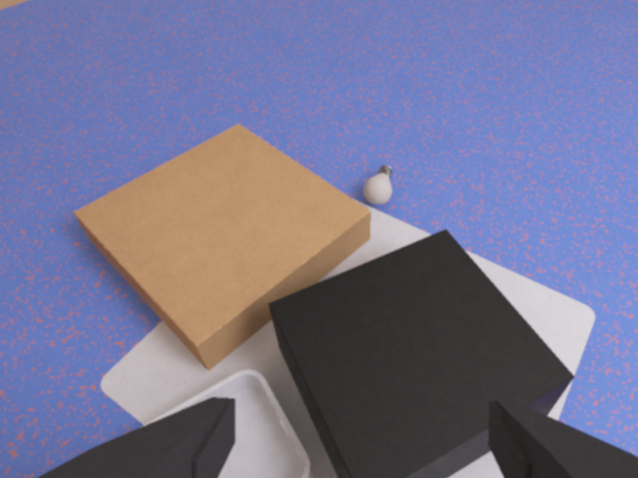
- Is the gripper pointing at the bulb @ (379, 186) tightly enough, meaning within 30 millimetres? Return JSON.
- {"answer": false}
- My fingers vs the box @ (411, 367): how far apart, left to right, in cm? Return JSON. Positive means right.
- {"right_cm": 2.8}
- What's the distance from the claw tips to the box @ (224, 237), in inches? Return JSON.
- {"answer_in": 10.1}
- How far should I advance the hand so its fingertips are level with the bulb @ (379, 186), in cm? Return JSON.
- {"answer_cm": 29.3}
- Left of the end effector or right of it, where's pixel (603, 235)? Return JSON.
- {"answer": "right"}
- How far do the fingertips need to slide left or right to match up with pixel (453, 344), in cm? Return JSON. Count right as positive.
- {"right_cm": 5.5}
